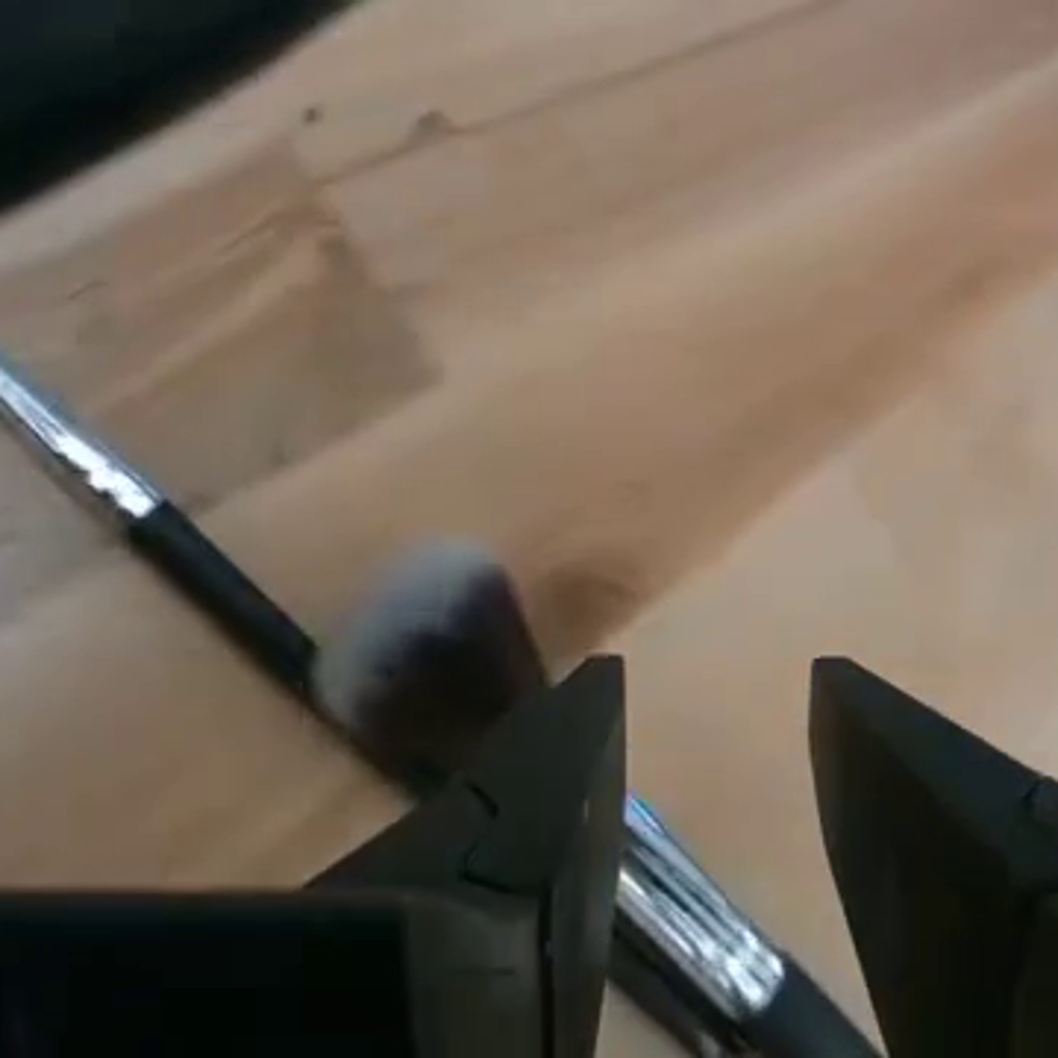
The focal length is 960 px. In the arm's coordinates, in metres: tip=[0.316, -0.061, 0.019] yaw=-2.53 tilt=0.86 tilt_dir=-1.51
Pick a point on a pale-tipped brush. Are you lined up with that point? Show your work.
Pale-tipped brush: pixel (424, 653)
Where the gripper would land if it went straight down: (601, 739)
Gap right in the picture ≈ -0.027 m
Gap up in the picture ≈ 0.009 m
Picture right, in the arm's axes = (cos(yaw), sin(yaw)) = (cos(-2.53), sin(-2.53)) = (-0.819, -0.574)
Picture up, in the arm's axes = (-sin(yaw), cos(yaw)) = (0.574, -0.819)
Move = gap right × picture right + gap up × picture up = -0.027 × (-0.819, -0.574) + 0.009 × (0.574, -0.819) = (0.027, 0.008) m
New position = tip + move = (0.316, -0.061) + (0.027, 0.008) = (0.343, -0.053) m
Distance to move = √(0.027² + 0.008²) = 0.028 m
Lined up (within 0.02 m)? 0.028 ≥ 0.02, so no
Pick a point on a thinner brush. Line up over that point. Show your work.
Thinner brush: pixel (89, 468)
Where the gripper would land if it went straight down: (601, 739)
Gap right in the picture ≈ -0.068 m
Gap up in the picture ≈ 0.026 m
Picture right, in the arm's axes = (cos(yaw), sin(yaw)) = (cos(-2.53), sin(-2.53)) = (-0.819, -0.574)
Picture up, in the arm's axes = (-sin(yaw), cos(yaw)) = (0.574, -0.819)
Move = gap right × picture right + gap up × picture up = -0.068 × (-0.819, -0.574) + 0.026 × (0.574, -0.819) = (0.071, 0.018) m
New position = tip + move = (0.316, -0.061) + (0.071, 0.018) = (0.387, -0.043) m
Distance to move = √(0.071² + 0.018²) = 0.073 m
Already lined up (within 0.02 m)? 0.073 ≥ 0.02, so no
